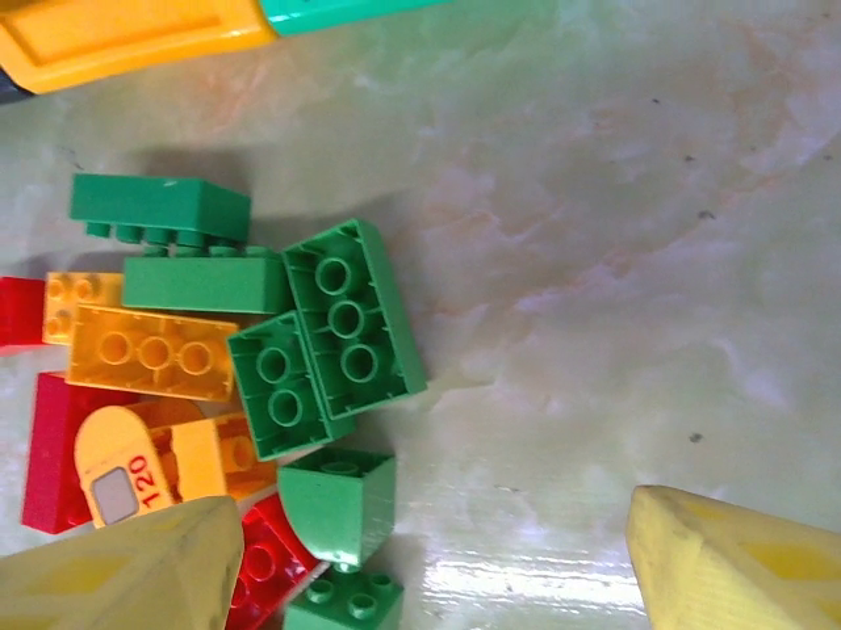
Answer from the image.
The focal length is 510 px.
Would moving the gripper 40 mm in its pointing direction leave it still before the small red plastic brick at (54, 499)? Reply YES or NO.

YES

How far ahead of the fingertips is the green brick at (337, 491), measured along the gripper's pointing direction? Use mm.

58

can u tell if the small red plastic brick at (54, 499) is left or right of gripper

left

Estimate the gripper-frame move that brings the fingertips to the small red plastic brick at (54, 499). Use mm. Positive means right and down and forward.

-150, 80, 84

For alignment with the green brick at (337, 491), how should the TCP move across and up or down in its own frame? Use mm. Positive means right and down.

-30, 49

